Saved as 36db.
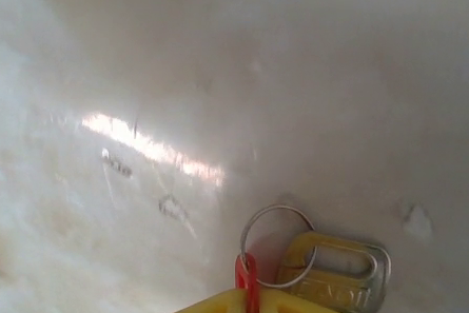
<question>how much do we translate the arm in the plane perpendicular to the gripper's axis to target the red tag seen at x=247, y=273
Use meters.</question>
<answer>Left by 0.002 meters, then up by 0.007 meters</answer>
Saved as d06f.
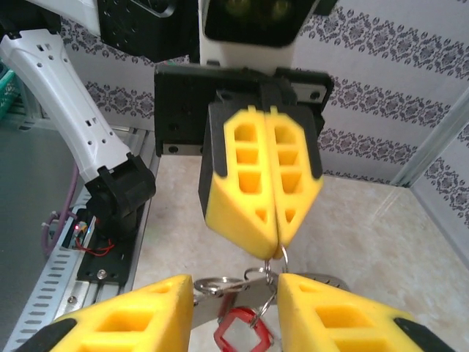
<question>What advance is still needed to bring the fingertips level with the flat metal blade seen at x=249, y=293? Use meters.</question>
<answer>0.022 meters</answer>
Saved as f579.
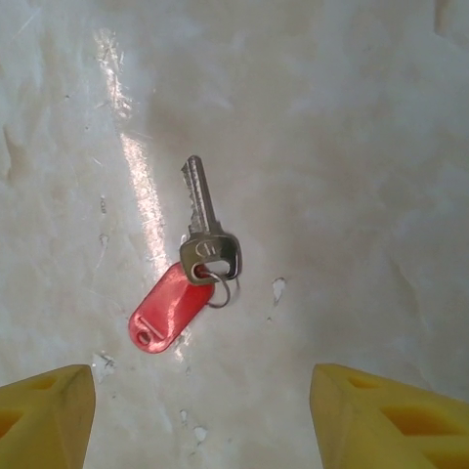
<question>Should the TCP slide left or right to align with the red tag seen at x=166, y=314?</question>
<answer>Left</answer>
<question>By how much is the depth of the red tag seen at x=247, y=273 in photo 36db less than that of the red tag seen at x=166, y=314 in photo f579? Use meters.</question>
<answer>0.077 meters</answer>
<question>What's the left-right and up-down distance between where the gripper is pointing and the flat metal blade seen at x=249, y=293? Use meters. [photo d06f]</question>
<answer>Right by 0.006 meters, then down by 0.026 meters</answer>
